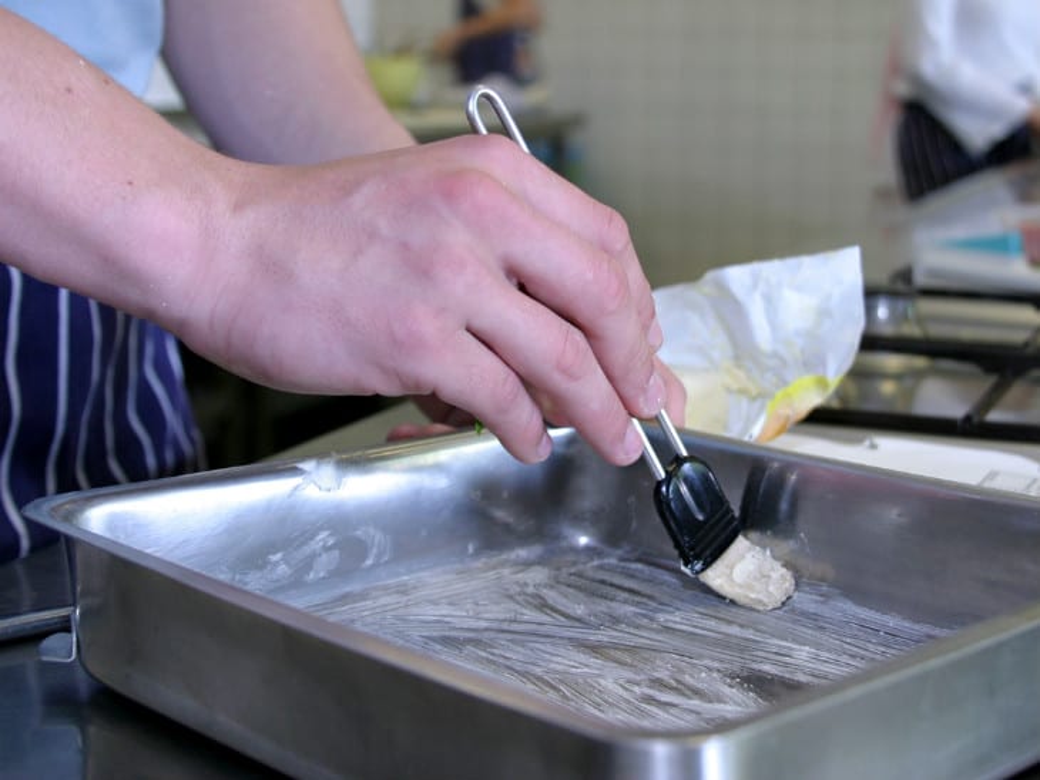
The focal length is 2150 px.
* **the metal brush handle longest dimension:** 150 millimeters.
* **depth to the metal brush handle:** 736 millimeters.
